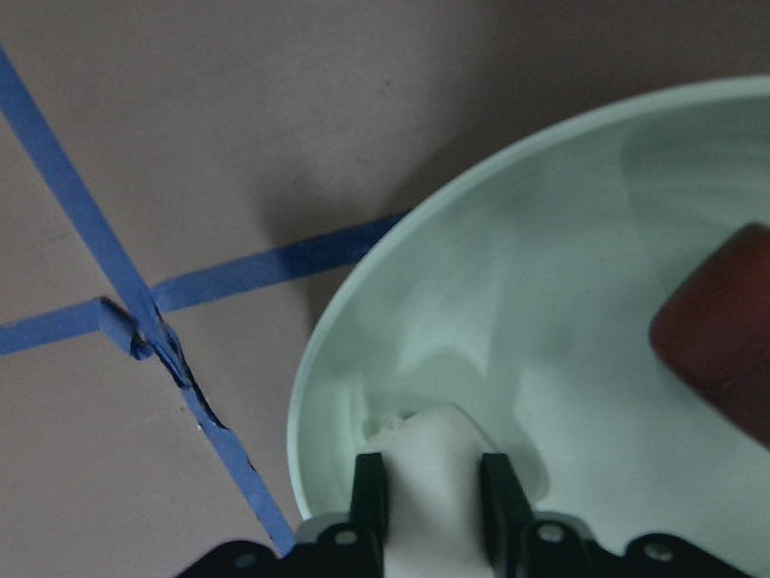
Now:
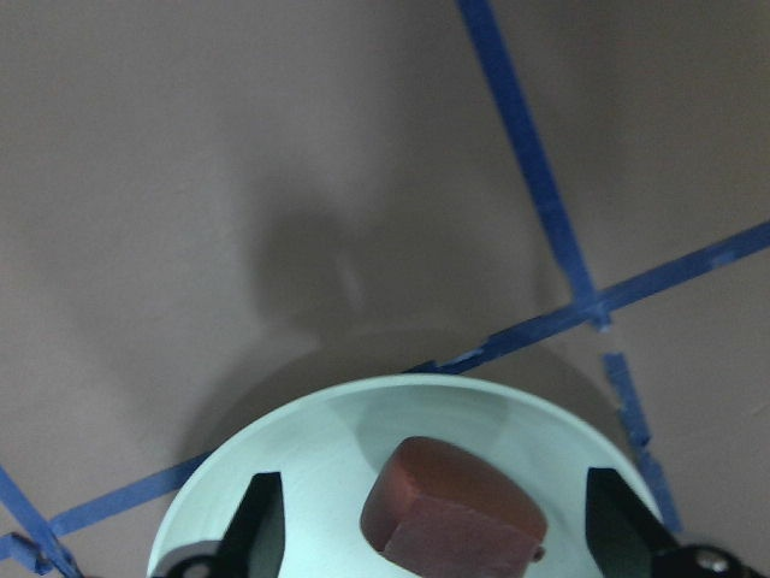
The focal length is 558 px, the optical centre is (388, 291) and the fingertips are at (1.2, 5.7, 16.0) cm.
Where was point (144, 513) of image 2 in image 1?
[288, 296]
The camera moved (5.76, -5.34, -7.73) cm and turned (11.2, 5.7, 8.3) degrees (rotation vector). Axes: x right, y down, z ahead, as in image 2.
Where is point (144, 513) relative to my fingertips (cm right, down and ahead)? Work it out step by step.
Match in image 1: (288, 296)
Lens distortion: small
Without the rotation = (288, 296) rotated by (-11.2, -5.7, -8.3) degrees = (236, 427)
Disparity in x = 236 - 144 = 92 px
Pixels from centre = 236 - 388 = -152 px
Depth = (focal length × move right - pixels from centre × move ahead) / disparity = (558 × 5.76 - (-152) × (-7.73)) / 92 = (3214.08 - 1174.96) / 92 = 2039.12 / 92 = 22.2 cm
Right of the camera = (x - centre x) × depth / focal length = (144 - 388) × 22.2 / 558 = -9.7 cm
Down from the camera = (y - centre y) × depth / focal length = (513 - 291) × 22.2 / 558 = 8.8 cm
Offset = (right, down, depth) - fingertips = (-9.7, 8.8, 22.2) - (1.2, 5.7, 16.0) = (-10.9, 3.1, 6.2) cm
If I closed now, would that point be between the fingertips? no
